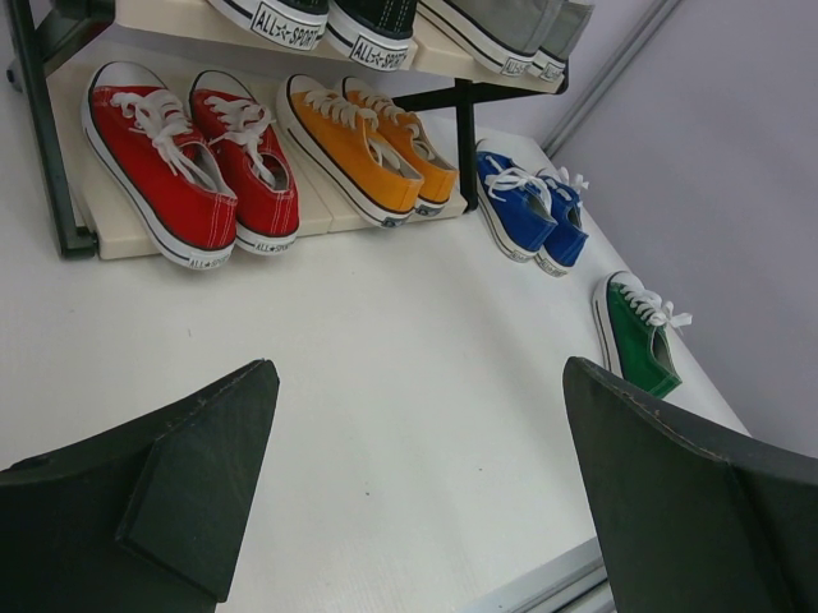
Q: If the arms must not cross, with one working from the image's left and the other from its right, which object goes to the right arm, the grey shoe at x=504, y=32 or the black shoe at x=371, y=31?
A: The grey shoe.
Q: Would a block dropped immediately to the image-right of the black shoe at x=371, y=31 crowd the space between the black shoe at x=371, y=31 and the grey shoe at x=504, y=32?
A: Yes.
